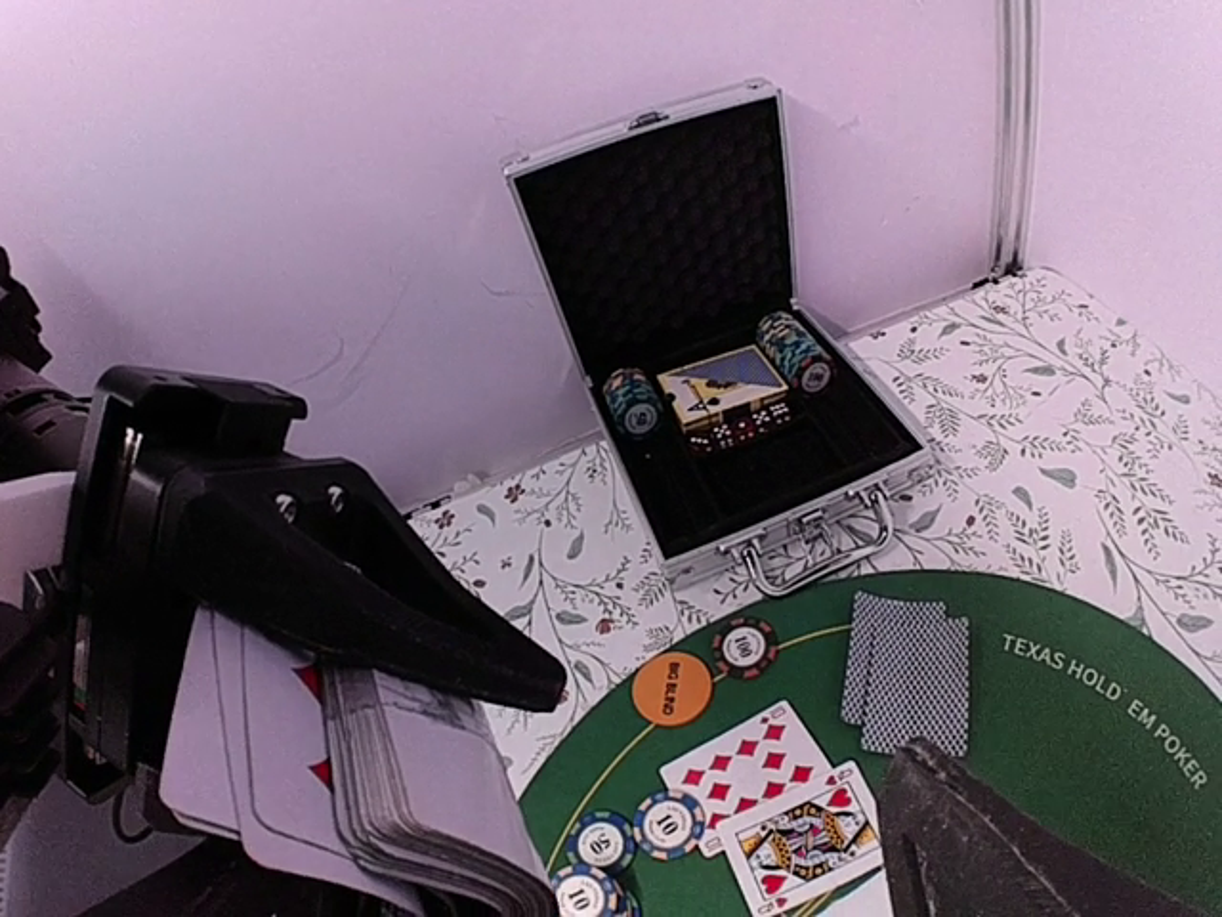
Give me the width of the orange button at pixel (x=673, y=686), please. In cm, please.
4.8
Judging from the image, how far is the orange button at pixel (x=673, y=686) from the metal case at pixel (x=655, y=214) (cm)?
33.1
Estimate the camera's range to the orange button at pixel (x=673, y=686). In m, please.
0.379
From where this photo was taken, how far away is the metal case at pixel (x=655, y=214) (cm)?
46.3
